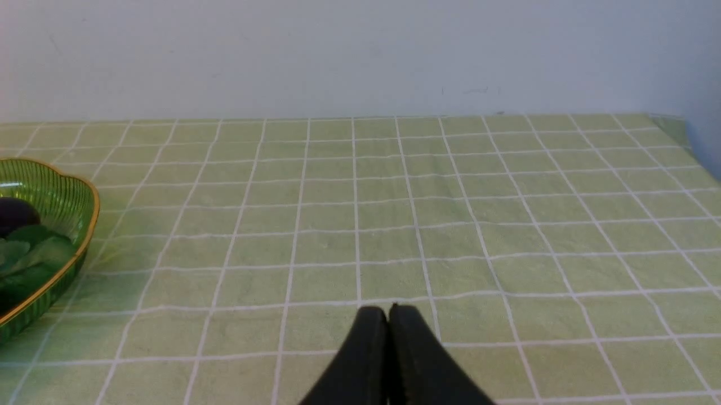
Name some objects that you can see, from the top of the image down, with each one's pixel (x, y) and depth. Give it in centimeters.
green bowl: [68, 205], 40.0 cm
dark green vegetable: [15, 213], 35.3 cm
dark green vegetable: [31, 256], 32.3 cm

